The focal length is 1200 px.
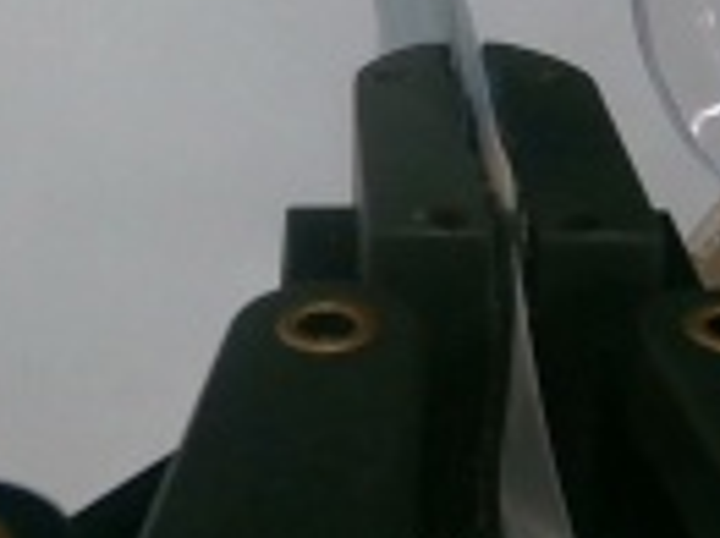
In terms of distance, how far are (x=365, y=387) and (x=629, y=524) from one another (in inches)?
0.89

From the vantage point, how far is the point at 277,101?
0.934 feet

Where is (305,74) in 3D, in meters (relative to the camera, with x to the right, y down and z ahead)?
(-0.013, -0.048, 0.289)

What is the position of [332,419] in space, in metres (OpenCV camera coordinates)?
(-0.002, 0.009, 0.070)

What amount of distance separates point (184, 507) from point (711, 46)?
0.109 metres

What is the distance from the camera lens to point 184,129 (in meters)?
0.279

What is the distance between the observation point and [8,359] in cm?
25.1

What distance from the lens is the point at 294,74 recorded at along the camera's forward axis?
0.947ft

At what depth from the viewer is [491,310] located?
0.088 meters

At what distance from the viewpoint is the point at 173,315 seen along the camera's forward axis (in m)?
0.259

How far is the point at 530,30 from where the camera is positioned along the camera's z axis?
0.303 meters

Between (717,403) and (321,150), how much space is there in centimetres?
21.4

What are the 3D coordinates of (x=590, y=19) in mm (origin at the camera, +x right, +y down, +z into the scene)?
(60, -66, 307)

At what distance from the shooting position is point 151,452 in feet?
0.808

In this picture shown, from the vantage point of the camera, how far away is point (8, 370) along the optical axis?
25.0cm
